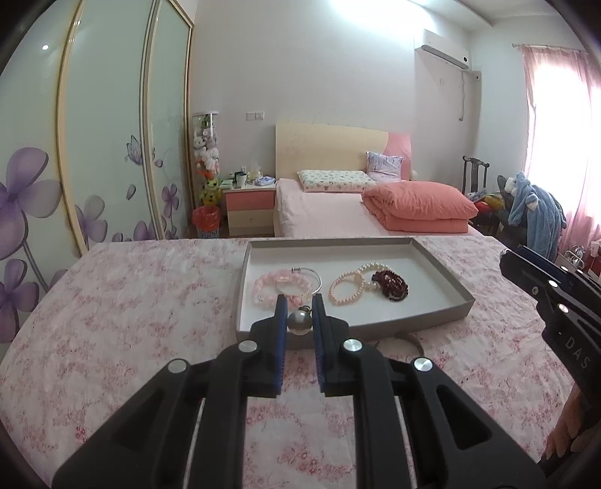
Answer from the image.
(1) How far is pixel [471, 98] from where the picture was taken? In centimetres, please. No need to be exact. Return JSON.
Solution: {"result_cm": 200}
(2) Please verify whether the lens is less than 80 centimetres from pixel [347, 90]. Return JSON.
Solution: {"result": false}
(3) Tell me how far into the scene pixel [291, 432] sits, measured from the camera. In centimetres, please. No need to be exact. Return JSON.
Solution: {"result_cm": 16}
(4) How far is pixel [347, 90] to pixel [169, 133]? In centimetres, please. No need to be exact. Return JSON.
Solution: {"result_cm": 174}
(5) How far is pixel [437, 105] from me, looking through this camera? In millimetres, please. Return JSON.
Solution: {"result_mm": 2058}
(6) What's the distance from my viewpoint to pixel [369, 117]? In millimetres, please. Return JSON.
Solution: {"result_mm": 2102}
